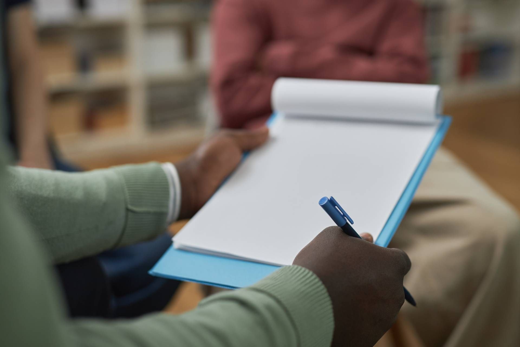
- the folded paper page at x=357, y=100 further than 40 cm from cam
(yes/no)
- Yes.
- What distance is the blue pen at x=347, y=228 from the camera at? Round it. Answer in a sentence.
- The depth of the blue pen at x=347, y=228 is 64 cm.
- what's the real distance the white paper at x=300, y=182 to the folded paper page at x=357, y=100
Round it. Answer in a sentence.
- The 3D distance between the white paper at x=300, y=182 and the folded paper page at x=357, y=100 comes to 16 cm.
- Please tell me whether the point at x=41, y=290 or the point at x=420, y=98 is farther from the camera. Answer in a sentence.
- Given the point at x=41, y=290 and the point at x=420, y=98, the farther one from the lens is the point at x=420, y=98.
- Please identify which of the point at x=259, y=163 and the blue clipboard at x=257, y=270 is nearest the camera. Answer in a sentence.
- In this photo, of the point at x=259, y=163 and the blue clipboard at x=257, y=270, the one closer to the camera is the blue clipboard at x=257, y=270.
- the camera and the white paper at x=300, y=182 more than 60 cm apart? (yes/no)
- Yes.
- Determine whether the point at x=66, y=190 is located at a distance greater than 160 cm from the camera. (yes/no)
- No.
